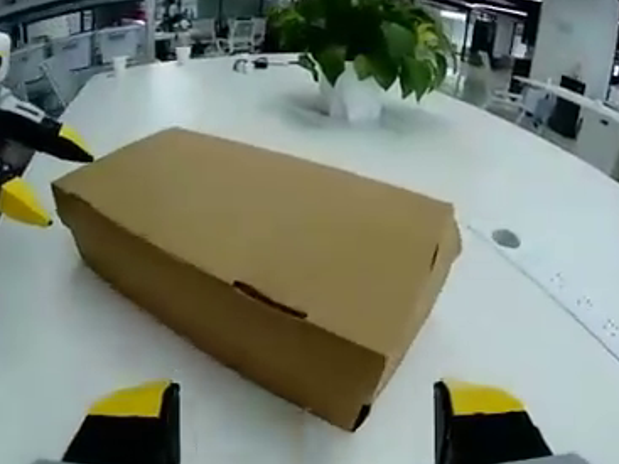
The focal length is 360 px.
The scene depth at point (x=538, y=127) is 3.61 metres.
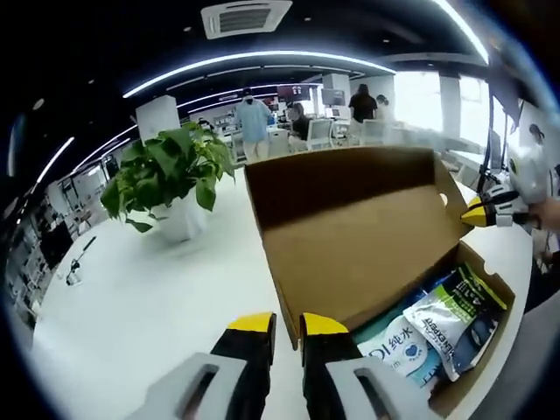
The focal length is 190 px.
The scene depth at point (x=255, y=120) is 2.22 metres.
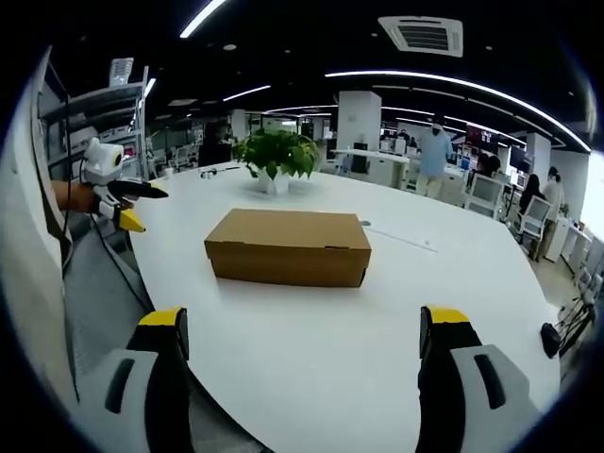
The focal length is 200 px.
The scene depth at point (x=300, y=259) is 0.33 metres.
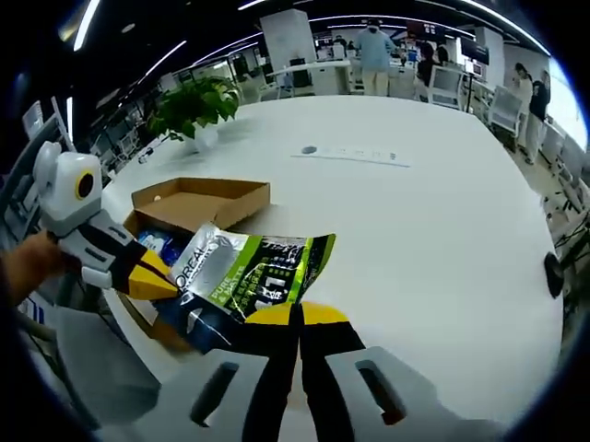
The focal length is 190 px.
The scene depth at point (x=138, y=163) is 0.96 metres.
